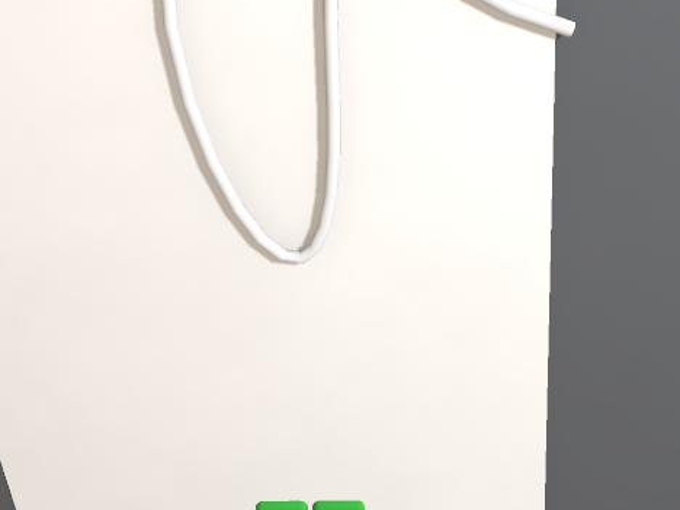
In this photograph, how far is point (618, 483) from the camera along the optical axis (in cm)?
39.3

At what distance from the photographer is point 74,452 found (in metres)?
0.409

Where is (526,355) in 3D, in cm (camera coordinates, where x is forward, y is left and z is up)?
(36.5, -7.4, -4.0)

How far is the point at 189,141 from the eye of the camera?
1.095ft

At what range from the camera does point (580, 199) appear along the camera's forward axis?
0.333 m

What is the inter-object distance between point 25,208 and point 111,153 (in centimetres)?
4.4

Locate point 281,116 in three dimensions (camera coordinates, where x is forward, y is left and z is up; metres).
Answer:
(0.326, 0.021, 0.049)

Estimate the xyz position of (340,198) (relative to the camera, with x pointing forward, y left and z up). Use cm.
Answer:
(34.0, 0.0, 2.1)

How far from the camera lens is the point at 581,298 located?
35.3 cm

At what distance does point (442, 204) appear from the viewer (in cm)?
33.7

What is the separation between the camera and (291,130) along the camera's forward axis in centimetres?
32.8

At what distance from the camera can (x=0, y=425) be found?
15.95 inches

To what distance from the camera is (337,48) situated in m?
0.309
